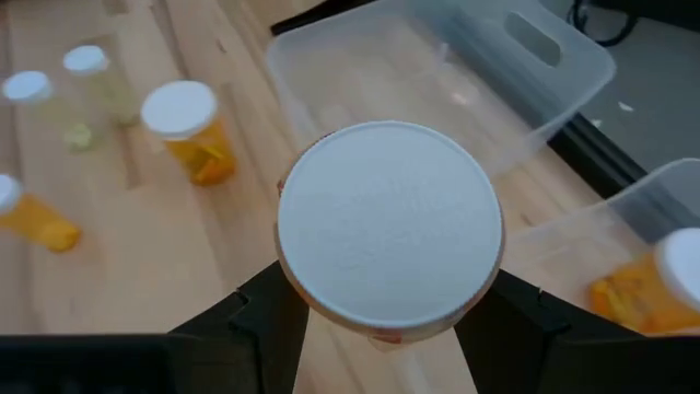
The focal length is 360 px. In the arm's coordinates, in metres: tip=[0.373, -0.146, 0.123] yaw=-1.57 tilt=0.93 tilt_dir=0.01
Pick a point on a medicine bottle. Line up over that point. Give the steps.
Medicine bottle: at (389, 223)
Spot straight below the gripper: (382, 259)
Offset right in the picture ≈ -0.002 m
Offset up in the picture ≈ -0.010 m (measured parallel to the ground, though from here the point appears above the landing spot)
Picture right, in the arm's axes = (cos(yaw), sin(yaw)) = (cos(-1.57), sin(-1.57)) = (0.001, -1.000)
Picture up, in the arm's axes = (-sin(yaw), cos(yaw)) = (1.000, 0.001)
Move = offset right × picture right + offset up × picture up = -0.002 × (0.001, -1.000) + (-0.010) × (1.000, 0.001) = (-0.010, 0.002) m
New position = tip + move = (0.373, -0.146) + (-0.010, 0.002) = (0.363, -0.144) m
Distance to move = √((-0.010)² + 0.002²) = 0.010 m
Lined up before the move (within 0.02 m)? 0.010 < 0.02, so yes
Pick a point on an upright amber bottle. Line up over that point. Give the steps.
Upright amber bottle: at (188, 130)
Spot straight below the gripper: (382, 259)
Offset right in the picture ≈ -0.108 m
Offset up in the picture ≈ 0.107 m
Picture right, in the arm's axes = (cos(yaw), sin(yaw)) = (cos(-1.57), sin(-1.57)) = (0.001, -1.000)
Picture up, in the arm's axes = (-sin(yaw), cos(yaw)) = (1.000, 0.001)
Move = offset right × picture right + offset up × picture up = -0.108 × (0.001, -1.000) + 0.107 × (1.000, 0.001) = (0.107, 0.108) m
New position = tip + move = (0.373, -0.146) + (0.107, 0.108) = (0.480, -0.038) m
Distance to move = √(0.107² + 0.108²) = 0.152 m
Lined up before the move (within 0.02 m)? 0.152 ≥ 0.02, so no
